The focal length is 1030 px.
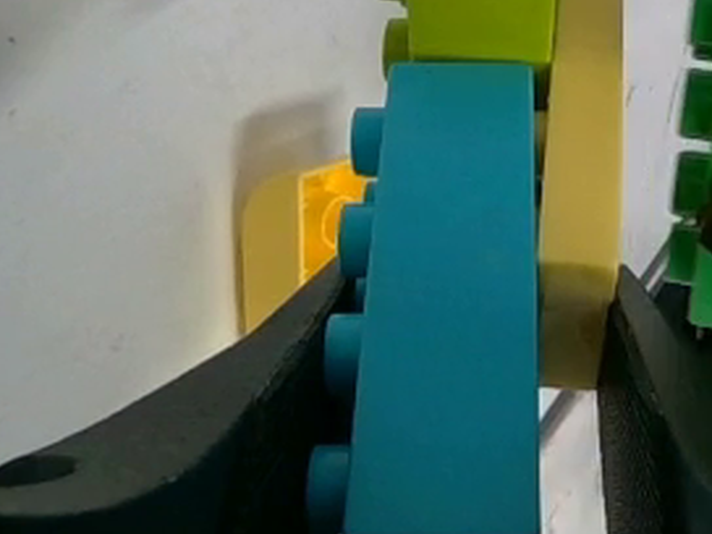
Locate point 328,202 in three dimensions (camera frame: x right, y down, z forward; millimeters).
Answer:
(-6, -15, 244)

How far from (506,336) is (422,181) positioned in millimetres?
21

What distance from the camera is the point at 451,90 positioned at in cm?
12.1

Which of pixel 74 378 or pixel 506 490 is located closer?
pixel 506 490

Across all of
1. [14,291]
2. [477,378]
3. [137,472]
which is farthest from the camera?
[14,291]

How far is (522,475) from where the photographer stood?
9.8 cm

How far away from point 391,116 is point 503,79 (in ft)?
0.047

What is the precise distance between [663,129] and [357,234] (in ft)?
1.136

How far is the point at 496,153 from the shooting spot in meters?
0.116

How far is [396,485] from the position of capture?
98mm

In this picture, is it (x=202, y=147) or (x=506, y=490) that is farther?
(x=202, y=147)

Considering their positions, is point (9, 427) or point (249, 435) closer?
point (249, 435)

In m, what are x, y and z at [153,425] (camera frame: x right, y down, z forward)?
(-0.017, 0.013, 0.092)

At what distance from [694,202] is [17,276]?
0.134 m

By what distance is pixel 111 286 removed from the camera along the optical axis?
227mm

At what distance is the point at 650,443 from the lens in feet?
0.281

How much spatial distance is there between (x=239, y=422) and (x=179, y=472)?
1.3 cm

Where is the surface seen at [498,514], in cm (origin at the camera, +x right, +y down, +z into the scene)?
(1.3, 2.3, 9.7)

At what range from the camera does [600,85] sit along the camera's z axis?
123 mm

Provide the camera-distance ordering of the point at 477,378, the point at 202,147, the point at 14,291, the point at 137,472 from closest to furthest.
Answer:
the point at 137,472
the point at 477,378
the point at 14,291
the point at 202,147

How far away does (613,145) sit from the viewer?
119mm

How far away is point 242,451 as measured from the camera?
89 mm
